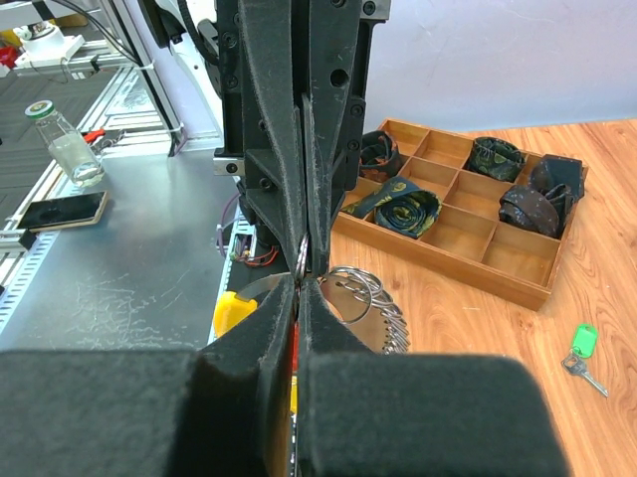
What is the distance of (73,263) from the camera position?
659 mm

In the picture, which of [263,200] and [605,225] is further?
[605,225]

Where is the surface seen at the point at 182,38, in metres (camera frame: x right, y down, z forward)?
(-0.161, -0.241, 0.466)

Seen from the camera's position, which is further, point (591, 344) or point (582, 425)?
point (591, 344)

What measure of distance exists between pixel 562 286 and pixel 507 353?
135 mm

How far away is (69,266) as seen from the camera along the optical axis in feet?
2.156

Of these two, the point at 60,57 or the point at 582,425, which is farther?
the point at 60,57

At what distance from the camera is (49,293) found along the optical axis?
0.624 metres

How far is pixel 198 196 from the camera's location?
2.403ft

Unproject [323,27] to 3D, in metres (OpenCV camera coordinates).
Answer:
(0.003, -0.084, 0.155)

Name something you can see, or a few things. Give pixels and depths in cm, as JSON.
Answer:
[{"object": "compartmented wooden tray", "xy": [448, 263], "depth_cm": 53.7}]

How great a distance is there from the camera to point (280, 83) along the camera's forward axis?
152 mm

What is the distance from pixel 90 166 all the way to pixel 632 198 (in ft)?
3.234

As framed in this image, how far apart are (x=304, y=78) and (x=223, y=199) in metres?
0.584

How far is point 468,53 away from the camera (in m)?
0.701

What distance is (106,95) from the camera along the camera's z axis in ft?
3.408

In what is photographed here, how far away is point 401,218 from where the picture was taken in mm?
582

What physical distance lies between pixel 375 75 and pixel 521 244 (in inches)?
16.29
